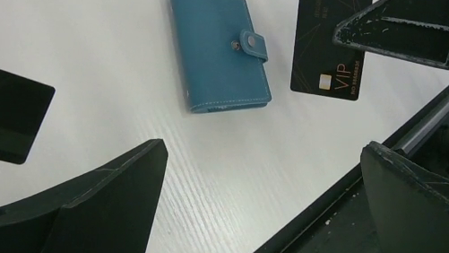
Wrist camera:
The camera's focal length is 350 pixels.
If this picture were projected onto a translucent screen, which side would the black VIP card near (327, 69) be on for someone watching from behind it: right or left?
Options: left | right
left
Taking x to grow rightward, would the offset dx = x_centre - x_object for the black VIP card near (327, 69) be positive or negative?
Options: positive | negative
negative
